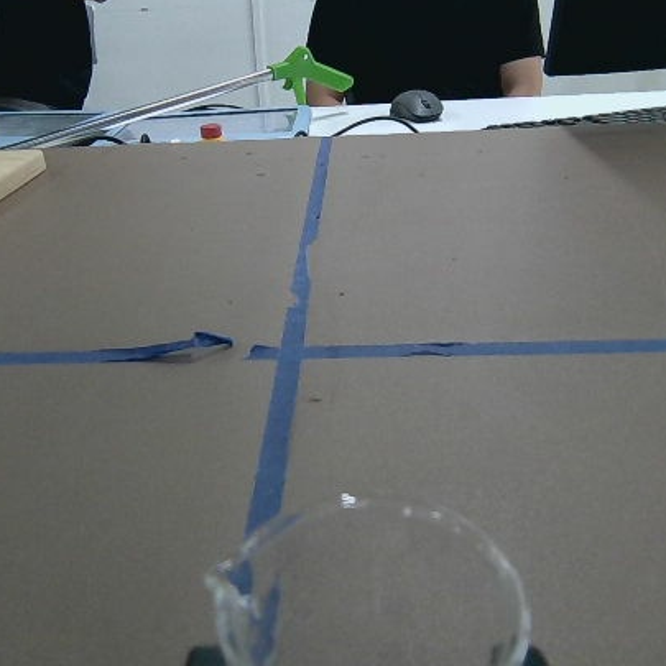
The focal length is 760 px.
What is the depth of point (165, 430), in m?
0.28
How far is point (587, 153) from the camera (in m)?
0.59
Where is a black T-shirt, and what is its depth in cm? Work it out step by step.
Pixel: (400, 25)
Opposite edges: (311, 21), (538, 9)
Size in pixels = sqrt((538 - 311)**2 + (21 - 9)**2) = 227 px
Real size ~ 47.0 cm
Distance = focal length * real size / size in pixels = 760 * 47.0 / 227 = 157.4 cm
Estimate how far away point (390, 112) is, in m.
1.28
